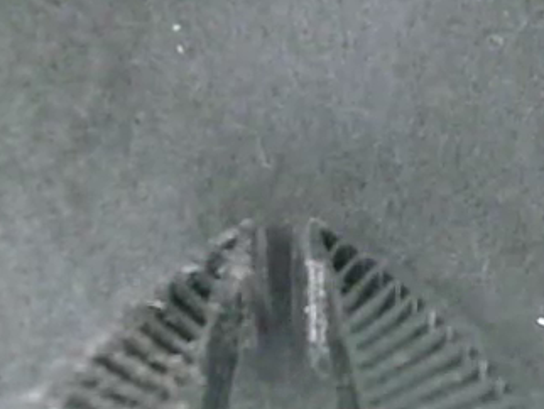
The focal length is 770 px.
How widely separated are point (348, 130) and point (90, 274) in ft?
0.157

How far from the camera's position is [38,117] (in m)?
0.122

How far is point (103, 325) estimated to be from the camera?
0.417 feet

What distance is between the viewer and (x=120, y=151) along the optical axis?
12.4 centimetres

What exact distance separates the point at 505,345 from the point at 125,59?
0.082m

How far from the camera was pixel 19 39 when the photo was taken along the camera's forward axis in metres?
0.120

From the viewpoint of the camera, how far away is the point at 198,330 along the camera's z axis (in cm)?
10.3

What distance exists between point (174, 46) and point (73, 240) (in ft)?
0.115

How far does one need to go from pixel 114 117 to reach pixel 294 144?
1.15 inches

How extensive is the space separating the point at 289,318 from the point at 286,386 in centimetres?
1.3

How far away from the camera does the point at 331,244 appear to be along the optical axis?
0.406 ft

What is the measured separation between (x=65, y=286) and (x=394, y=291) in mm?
53

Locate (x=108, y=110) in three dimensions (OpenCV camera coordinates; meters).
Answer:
(-0.026, -0.015, 0.123)

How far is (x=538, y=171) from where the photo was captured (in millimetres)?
132

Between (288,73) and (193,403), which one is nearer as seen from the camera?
(193,403)

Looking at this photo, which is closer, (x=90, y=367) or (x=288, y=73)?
(x=90, y=367)

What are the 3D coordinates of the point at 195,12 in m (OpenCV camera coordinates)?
(-0.012, -0.031, 0.122)

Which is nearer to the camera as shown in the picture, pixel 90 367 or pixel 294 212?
pixel 90 367

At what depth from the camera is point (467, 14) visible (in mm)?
126

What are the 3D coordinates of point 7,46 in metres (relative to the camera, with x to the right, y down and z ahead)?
(-0.041, -0.024, 0.120)

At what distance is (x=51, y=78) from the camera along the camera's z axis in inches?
4.78
